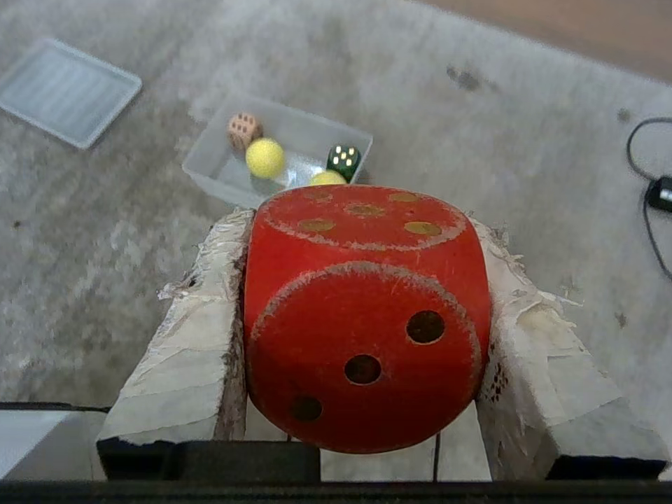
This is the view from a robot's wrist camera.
Let me know the depth of the spot at (127, 68).
Answer: 89.5 cm
Ranking the spot at (617, 262) and the spot at (68, 445) by distance from the camera, which comes out farther?
Answer: the spot at (617, 262)
Is the spot at (439, 27) more remote from the camera than the spot at (66, 220)?
Answer: yes
How far does the spot at (269, 134) lie from the point of view of this shot?
Answer: 82.0 cm
Compute the depth of the spot at (179, 150) in camera coordinates.
Answer: 81.3 cm
